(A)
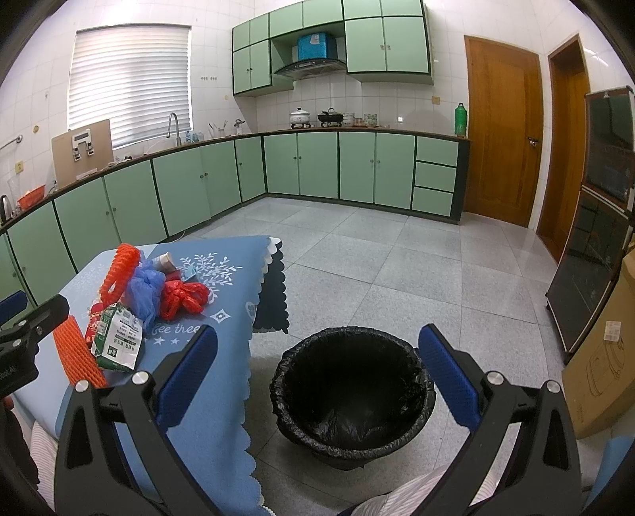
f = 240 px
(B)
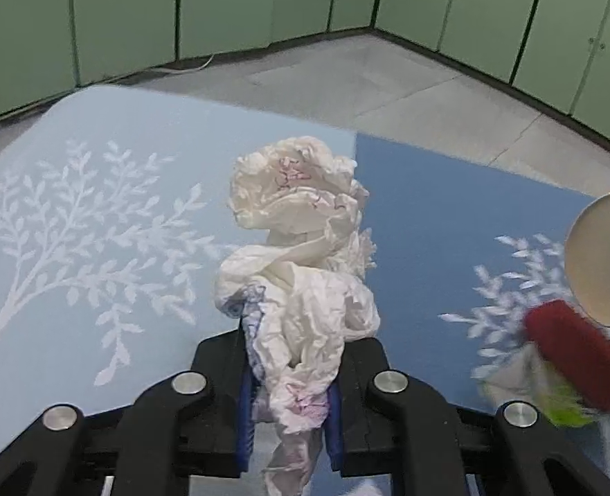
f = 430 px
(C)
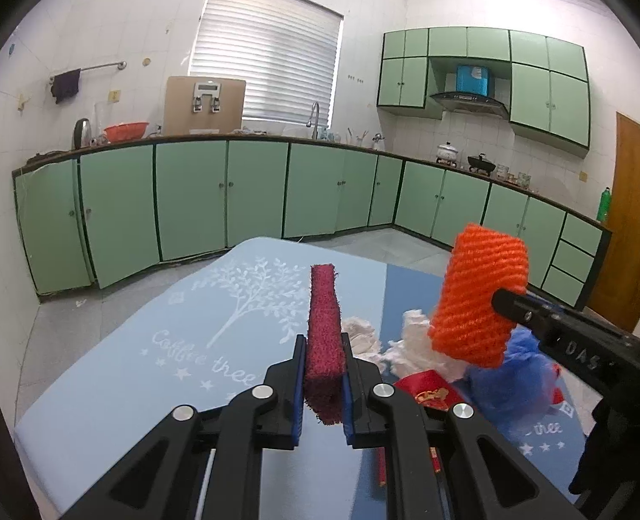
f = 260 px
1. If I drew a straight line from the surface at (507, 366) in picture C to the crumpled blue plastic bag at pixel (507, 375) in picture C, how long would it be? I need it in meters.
0.008 m
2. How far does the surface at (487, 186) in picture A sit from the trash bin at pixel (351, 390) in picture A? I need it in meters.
2.396 m
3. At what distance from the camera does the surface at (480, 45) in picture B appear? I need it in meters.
1.868 m
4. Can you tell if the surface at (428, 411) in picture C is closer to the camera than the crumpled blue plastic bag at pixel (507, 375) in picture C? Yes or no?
yes
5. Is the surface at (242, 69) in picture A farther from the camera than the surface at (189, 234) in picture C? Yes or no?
yes
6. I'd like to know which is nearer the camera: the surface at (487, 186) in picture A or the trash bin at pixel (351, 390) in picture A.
the trash bin at pixel (351, 390) in picture A
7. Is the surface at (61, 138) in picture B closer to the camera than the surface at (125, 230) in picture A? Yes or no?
yes
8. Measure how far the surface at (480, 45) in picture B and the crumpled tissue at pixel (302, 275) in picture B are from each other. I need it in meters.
2.237 m
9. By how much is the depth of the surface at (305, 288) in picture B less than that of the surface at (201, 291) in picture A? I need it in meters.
0.260 m
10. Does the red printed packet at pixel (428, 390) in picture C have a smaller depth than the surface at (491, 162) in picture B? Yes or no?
yes
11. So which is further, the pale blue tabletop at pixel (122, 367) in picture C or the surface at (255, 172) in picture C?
the surface at (255, 172) in picture C
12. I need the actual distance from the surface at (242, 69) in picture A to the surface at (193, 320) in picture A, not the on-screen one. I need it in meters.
3.047 m
